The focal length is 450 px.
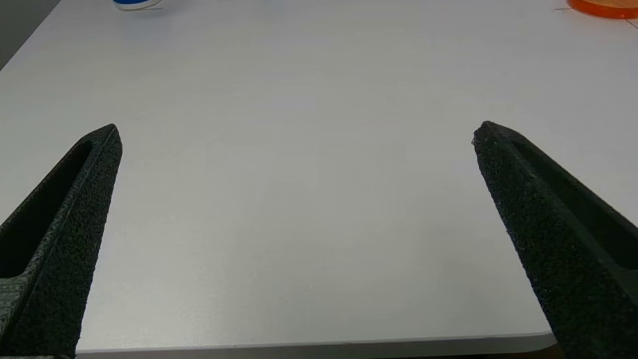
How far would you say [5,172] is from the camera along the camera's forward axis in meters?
0.30

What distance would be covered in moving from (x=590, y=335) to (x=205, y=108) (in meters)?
0.31

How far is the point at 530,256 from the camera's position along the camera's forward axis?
0.338ft

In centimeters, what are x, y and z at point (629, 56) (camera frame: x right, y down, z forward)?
(25.3, -10.1, 39.1)

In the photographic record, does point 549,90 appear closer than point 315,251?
No

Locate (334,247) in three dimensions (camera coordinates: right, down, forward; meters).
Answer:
(0.008, 0.038, 0.257)

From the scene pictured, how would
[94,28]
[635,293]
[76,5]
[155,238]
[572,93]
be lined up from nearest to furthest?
[635,293], [155,238], [572,93], [94,28], [76,5]

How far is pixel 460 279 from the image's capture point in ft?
0.80

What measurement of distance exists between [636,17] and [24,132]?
0.55 meters

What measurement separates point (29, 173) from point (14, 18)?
2.045ft

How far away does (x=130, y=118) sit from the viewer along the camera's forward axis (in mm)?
342

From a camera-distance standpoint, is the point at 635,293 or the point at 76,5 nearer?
the point at 635,293

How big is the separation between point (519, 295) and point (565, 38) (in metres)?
0.28

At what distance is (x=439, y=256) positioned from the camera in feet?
0.83

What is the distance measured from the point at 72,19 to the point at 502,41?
0.45 metres

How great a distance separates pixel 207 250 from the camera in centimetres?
25.4

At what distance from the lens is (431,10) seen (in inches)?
18.20

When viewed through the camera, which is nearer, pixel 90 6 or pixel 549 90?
pixel 549 90

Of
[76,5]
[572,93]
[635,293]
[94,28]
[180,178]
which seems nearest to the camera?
[635,293]

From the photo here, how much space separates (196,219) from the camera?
0.888ft

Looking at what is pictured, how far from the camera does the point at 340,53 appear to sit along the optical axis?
0.40 m

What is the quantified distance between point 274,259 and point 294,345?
0.05m

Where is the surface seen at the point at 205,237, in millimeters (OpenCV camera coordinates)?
(-67, 34, 261)
